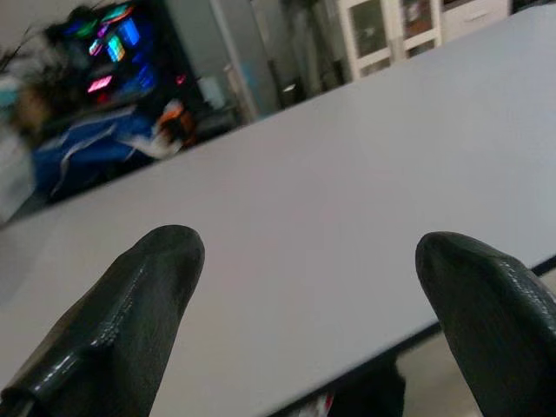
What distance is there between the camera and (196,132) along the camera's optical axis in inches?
32.88

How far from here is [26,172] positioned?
2.929 ft

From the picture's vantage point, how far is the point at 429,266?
9.6 centimetres

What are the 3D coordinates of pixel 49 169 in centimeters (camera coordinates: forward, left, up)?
(82.8, 55.2, 9.3)

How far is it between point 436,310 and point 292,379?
0.12 meters

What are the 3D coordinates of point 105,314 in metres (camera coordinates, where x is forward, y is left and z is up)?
(0.061, 0.031, -0.018)

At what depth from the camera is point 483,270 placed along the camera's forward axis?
0.07m

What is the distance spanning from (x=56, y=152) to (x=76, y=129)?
0.226ft

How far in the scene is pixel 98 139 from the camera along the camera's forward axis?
806 mm

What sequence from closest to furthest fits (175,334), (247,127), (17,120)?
(175,334) < (247,127) < (17,120)

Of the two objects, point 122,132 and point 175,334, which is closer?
point 175,334

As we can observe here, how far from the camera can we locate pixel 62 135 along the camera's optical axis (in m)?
0.82

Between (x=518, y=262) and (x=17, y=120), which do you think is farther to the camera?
(x=17, y=120)

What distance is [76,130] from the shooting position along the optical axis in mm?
816

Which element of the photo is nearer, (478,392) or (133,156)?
(478,392)

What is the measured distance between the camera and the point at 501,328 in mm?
66

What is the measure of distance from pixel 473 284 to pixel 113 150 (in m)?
0.87

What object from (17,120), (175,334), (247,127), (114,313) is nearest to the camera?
(114,313)

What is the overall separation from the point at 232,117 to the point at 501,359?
0.82m

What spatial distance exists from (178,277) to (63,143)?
0.89 m

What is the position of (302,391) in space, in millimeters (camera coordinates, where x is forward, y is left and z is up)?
(187, -11, -97)

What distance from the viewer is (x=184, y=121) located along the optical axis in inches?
33.67

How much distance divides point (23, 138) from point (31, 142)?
0.02m
